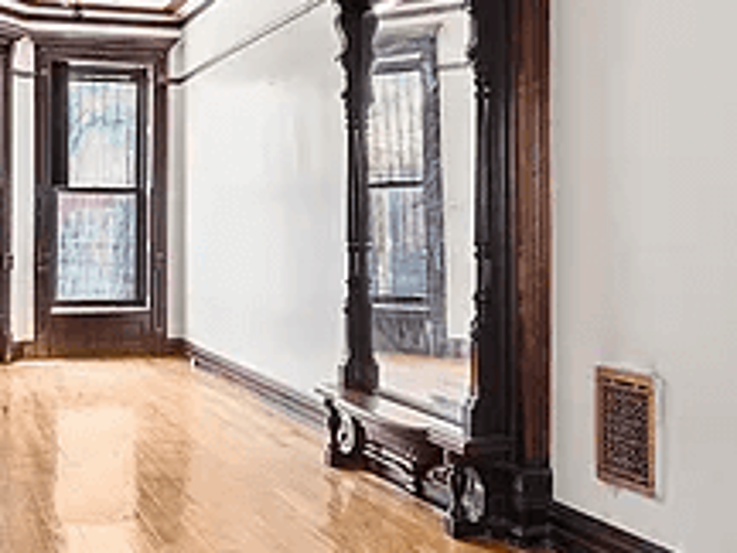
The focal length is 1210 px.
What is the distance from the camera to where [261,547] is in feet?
13.9

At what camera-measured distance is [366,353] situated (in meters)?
5.84

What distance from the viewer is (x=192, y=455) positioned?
19.4 feet

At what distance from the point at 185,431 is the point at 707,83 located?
3.82 metres

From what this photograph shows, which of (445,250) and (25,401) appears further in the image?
(25,401)

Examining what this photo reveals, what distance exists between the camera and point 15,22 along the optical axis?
375 inches

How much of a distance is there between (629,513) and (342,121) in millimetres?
3072

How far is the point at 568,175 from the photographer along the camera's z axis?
14.5 feet

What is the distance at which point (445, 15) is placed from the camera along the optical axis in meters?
4.90

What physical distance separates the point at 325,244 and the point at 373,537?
2583mm

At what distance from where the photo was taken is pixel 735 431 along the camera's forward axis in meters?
3.55

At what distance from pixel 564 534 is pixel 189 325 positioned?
6144 millimetres

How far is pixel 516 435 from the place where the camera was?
14.7 feet

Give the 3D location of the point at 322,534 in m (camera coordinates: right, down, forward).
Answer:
(-0.18, 0.95, 4.47)

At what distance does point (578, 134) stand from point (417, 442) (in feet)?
4.47

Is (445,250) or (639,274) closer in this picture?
(639,274)

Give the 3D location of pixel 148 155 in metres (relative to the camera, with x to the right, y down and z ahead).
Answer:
(-1.90, -1.04, 10.28)

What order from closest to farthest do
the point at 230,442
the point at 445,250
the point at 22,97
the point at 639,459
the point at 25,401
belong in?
the point at 639,459, the point at 445,250, the point at 230,442, the point at 25,401, the point at 22,97

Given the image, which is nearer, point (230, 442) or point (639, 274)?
point (639, 274)

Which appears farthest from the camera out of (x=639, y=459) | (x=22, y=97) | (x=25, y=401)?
(x=22, y=97)

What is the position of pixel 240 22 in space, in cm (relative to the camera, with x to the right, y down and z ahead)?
(-90, -177, 843)

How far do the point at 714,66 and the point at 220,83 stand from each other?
19.0 feet

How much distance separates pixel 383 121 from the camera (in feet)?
18.2
